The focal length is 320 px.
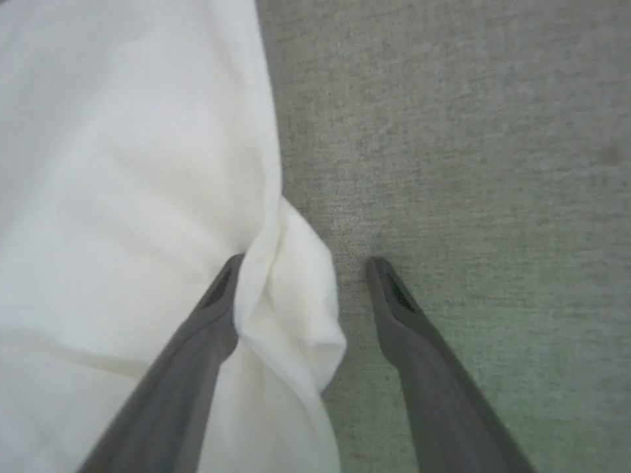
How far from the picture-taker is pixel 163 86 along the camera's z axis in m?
0.11

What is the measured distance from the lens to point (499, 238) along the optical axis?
83mm

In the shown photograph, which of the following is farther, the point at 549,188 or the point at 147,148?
the point at 147,148

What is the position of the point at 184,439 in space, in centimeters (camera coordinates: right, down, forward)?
(-2.5, 4.0, 6.1)

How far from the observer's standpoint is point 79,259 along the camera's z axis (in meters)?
0.12

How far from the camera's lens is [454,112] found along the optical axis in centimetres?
8.4

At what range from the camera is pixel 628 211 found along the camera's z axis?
0.07 m

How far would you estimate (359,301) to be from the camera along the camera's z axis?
0.10 meters

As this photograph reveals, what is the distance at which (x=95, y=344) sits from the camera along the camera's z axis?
0.12 metres

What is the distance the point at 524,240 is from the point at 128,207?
0.12m

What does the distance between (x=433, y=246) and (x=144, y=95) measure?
107mm

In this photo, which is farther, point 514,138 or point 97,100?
point 97,100

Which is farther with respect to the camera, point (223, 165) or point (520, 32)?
point (223, 165)

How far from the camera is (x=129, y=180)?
0.11 metres

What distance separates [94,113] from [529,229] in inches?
5.66

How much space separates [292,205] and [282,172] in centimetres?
1.1

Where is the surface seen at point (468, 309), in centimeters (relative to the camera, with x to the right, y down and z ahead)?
(3.9, 1.9, 8.6)

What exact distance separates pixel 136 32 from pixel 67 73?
0.04 m

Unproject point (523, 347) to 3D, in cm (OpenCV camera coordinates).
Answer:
(5.2, 2.8, 8.3)

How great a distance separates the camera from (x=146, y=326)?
0.12 meters

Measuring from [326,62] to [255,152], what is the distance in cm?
3.4
